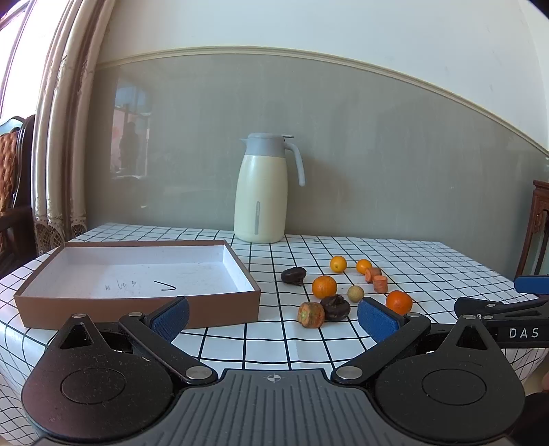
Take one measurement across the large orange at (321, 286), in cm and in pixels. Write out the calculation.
Physical size ≈ 3.9 cm
Opposite edges: (312, 290), (336, 282)
Size in the image = √((336 − 312)² + (290 − 282)²) = 25 px
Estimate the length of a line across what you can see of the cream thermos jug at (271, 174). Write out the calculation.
Physical size ≈ 26.7 cm
Opposite edges: (265, 242), (275, 134)
Size in the image = √((275 − 265)² + (242 − 134)²) = 108 px
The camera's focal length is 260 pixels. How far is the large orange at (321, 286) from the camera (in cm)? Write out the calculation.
Depth = focal length × physical size / size in the image = 260 × 3.9 / 25 = 40.6 cm
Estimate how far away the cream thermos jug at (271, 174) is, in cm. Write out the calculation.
Depth = focal length × physical size / size in the image = 260 × 26.7 / 108 = 64.3 cm
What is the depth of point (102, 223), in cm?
72.0
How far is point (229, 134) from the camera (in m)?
0.691
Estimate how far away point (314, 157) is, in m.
0.722
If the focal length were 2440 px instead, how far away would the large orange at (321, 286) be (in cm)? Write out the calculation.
Depth = focal length × physical size / size in the image = 2440 × 3.9 / 25 = 380.6 cm
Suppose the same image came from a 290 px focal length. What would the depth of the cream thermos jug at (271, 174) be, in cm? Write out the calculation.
Depth = focal length × physical size / size in the image = 290 × 26.7 / 108 = 71.7 cm
